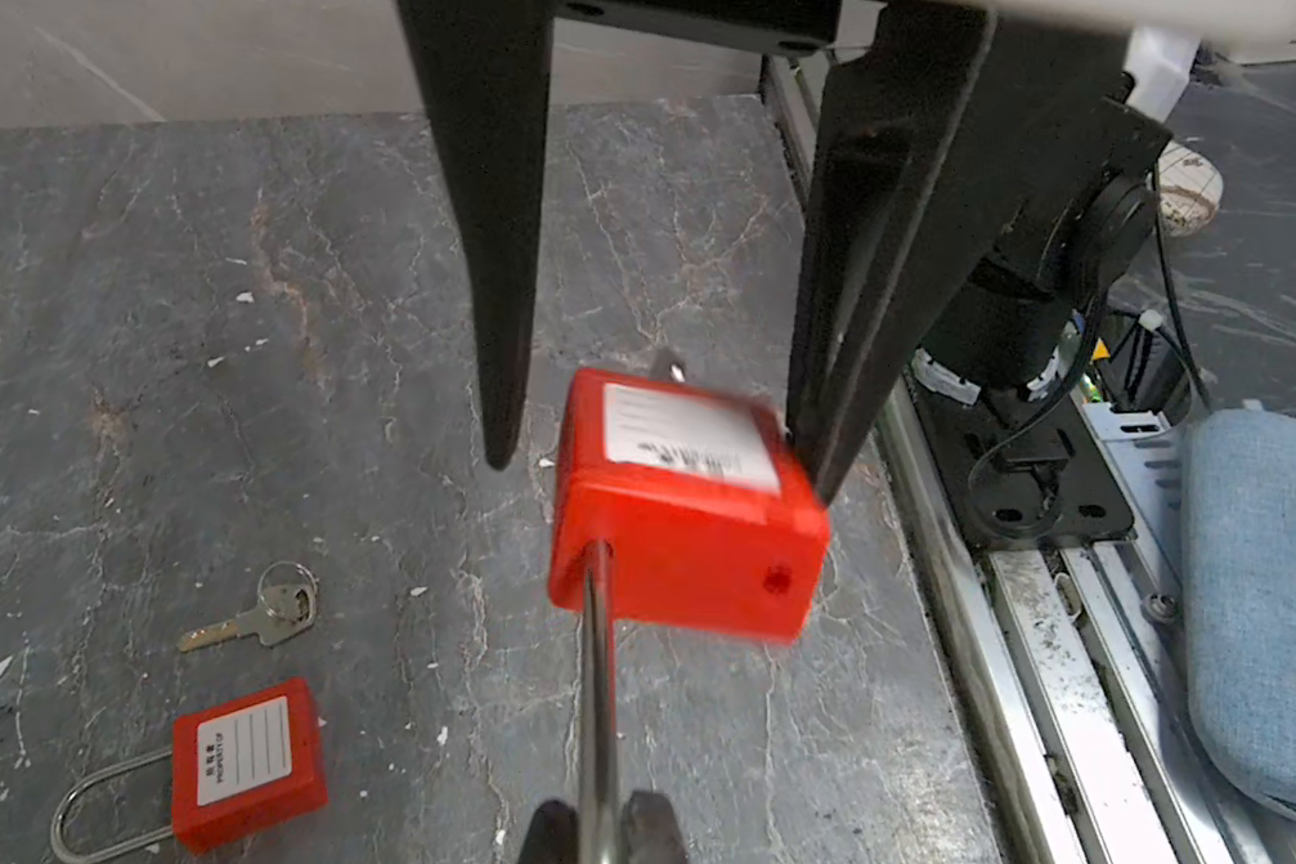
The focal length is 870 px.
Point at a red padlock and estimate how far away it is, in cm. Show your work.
Pixel: (678, 473)
Edge pixels: (557, 485), (829, 533)
Apparent size = sqrt((829 - 557)^2 + (533 - 485)^2) = 276 px
Actual size: about 4.0 cm
Depth = focal length * actual size / apparent size = 870 * 4.0 / 276 = 12.6 cm
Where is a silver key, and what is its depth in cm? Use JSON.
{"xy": [276, 618], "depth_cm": 34.7}
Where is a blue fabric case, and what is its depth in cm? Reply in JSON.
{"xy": [1288, 629], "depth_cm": 29.8}
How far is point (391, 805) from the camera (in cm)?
30.0
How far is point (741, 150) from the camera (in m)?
0.57
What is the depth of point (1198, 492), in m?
0.35
